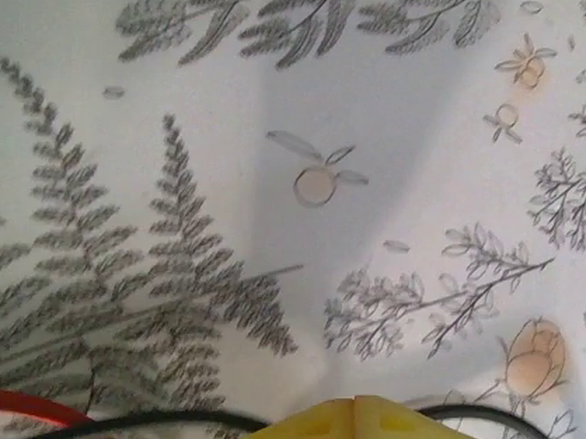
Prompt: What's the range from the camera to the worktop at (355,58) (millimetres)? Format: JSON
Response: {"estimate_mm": 116}

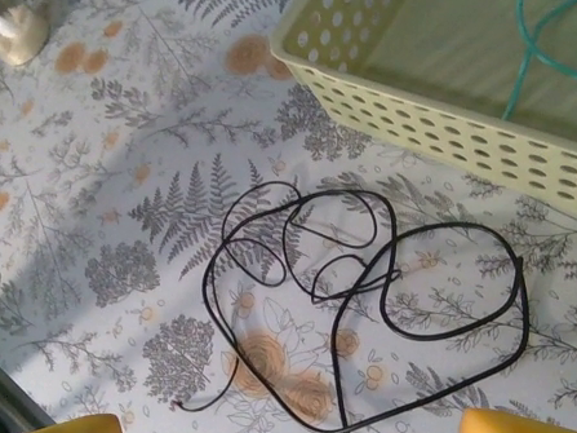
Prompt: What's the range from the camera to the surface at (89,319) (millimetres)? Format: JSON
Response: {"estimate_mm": 380}

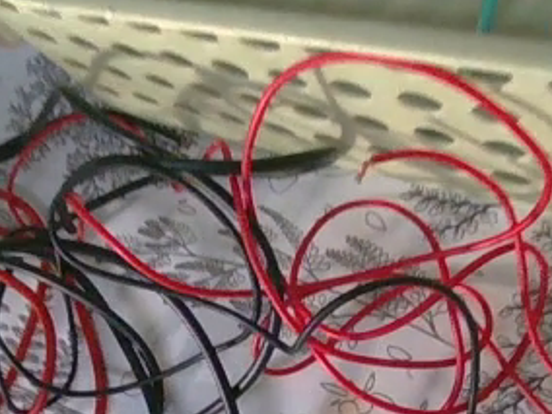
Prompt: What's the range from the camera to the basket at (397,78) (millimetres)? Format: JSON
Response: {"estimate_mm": 147}

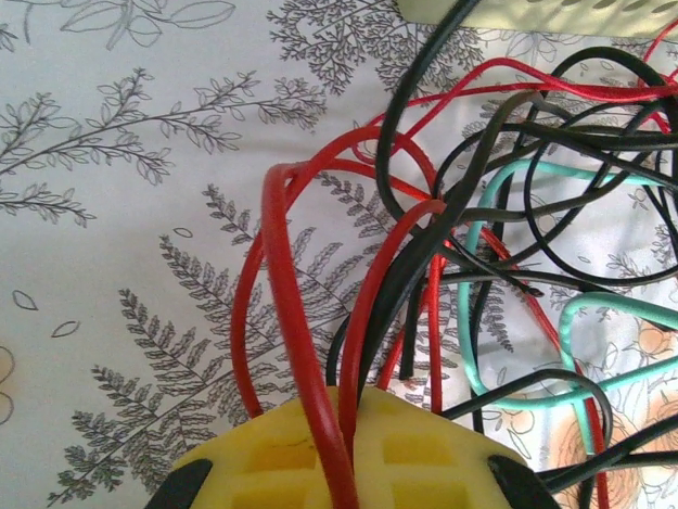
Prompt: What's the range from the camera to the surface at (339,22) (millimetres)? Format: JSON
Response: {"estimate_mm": 146}

